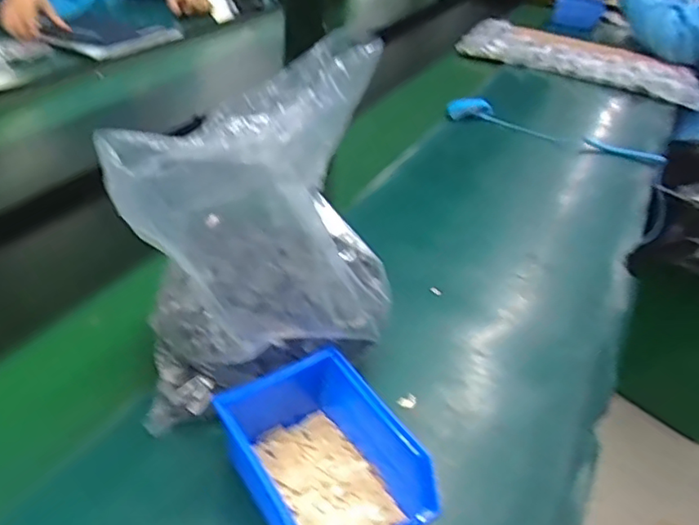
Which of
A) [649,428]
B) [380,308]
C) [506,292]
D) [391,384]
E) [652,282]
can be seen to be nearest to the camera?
[380,308]

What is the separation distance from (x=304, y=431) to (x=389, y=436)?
84mm

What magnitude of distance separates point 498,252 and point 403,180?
0.184 m

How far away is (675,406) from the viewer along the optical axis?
1416mm

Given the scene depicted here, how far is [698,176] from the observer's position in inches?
55.49

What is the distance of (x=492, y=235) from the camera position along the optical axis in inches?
30.29

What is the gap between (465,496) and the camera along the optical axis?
1.508 ft

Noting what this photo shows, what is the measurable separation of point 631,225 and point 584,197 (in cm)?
8.1

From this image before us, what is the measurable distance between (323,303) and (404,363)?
0.452 ft

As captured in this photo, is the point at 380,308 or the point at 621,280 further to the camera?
the point at 621,280

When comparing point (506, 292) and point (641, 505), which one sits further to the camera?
point (641, 505)

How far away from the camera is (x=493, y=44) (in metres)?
1.355

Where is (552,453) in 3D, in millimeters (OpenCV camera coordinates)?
(171, 161, 499)

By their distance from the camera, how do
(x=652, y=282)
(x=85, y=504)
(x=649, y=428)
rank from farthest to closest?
(x=649, y=428) > (x=652, y=282) > (x=85, y=504)

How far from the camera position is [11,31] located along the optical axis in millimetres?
1166

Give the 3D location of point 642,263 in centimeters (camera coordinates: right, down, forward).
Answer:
(56.7, 0.2, 114.0)

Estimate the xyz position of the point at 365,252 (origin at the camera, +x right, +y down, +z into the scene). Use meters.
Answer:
(0.014, -0.009, 0.500)

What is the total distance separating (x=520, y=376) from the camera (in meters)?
0.565

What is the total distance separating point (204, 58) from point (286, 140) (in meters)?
1.365

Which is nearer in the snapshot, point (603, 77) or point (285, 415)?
point (285, 415)

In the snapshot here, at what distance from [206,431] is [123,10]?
1421mm

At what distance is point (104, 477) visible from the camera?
16.53 inches

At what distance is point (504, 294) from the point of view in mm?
656
